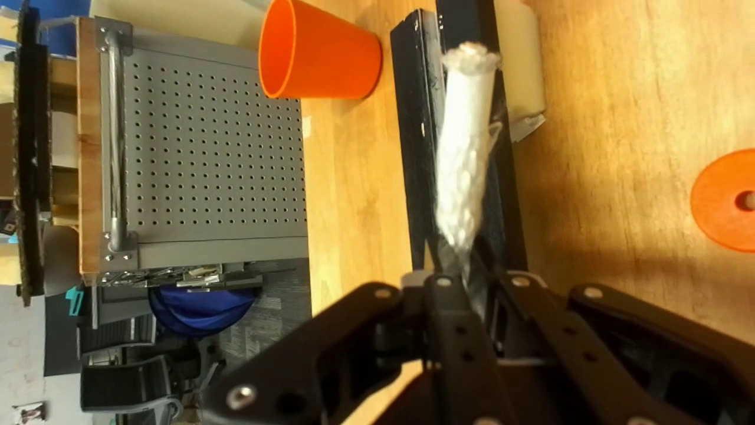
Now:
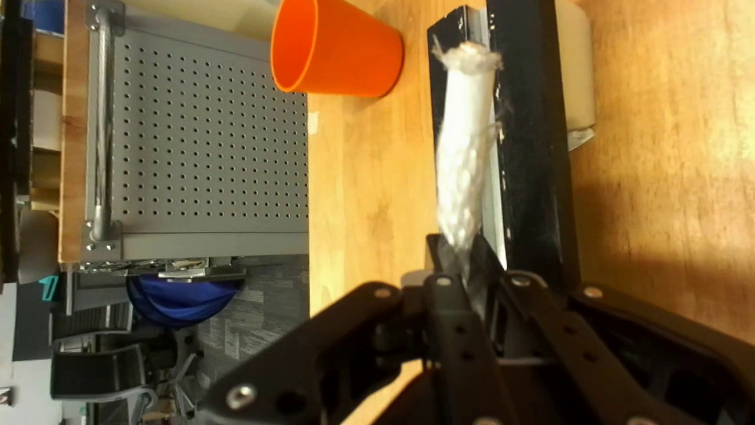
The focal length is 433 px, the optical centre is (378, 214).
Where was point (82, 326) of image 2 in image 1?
[109, 340]
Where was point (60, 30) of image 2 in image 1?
[73, 54]
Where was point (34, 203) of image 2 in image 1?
[56, 219]
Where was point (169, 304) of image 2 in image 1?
[190, 314]
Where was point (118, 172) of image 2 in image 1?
[132, 185]
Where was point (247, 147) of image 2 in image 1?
[254, 156]
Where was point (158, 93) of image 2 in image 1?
[166, 108]
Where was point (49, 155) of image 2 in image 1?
[68, 173]
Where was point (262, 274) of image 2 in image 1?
[279, 281]
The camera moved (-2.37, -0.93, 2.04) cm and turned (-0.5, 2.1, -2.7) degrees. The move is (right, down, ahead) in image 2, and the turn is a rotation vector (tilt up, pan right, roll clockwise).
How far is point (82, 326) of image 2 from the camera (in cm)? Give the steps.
Same point in image 1: (109, 340)
Lens distortion: small
Without the rotation = (109, 340) rotated by (0.5, -2.1, 2.7) degrees = (81, 325)
Shift in x = 81 − 82 = -1 px, too small to triangulate
Depth by eye ≈ 355.8 cm
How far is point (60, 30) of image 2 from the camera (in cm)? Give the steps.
Same point in image 1: (73, 54)
Lens distortion: small
Without the rotation = (73, 54) rotated by (0.5, -2.1, 2.7) degrees = (56, 30)
Shift in x = 56 − 60 = -4 px, too small to triangulate
Depth by eye ≈ 103.0 cm
